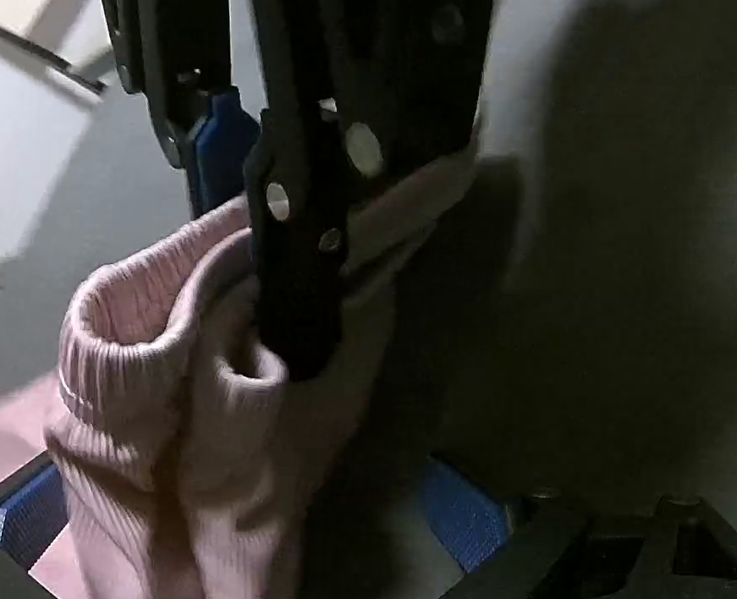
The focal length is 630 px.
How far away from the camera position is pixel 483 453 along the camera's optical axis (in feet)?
0.604

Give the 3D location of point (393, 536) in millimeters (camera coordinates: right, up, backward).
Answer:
(9, -73, -188)

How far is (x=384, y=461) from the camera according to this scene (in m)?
0.203

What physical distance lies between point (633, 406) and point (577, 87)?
0.397ft

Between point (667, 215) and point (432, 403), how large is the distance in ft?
0.309

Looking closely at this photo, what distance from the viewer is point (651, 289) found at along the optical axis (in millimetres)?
170

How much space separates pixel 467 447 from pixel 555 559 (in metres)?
0.106

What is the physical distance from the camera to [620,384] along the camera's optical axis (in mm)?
165

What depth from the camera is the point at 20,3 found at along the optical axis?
1433 millimetres

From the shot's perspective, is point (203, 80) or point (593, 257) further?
point (593, 257)

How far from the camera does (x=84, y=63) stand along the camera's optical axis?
57.56 inches

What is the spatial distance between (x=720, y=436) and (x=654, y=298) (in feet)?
0.146

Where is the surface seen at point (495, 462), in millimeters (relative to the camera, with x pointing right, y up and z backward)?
(38, -46, -179)

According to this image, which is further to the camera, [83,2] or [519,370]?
[83,2]

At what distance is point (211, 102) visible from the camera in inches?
6.10

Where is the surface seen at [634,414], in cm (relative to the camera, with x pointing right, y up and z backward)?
(7.2, -2.9, -15.8)

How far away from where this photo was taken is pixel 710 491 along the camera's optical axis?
0.137 m

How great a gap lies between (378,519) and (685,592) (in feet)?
0.445

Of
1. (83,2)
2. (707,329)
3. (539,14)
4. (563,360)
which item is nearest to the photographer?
(707,329)

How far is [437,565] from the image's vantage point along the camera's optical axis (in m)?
0.174

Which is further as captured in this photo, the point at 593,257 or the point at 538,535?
the point at 593,257

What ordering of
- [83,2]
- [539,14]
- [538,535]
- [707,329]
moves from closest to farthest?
[538,535] < [707,329] < [539,14] < [83,2]

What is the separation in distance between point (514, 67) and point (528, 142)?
0.044 m
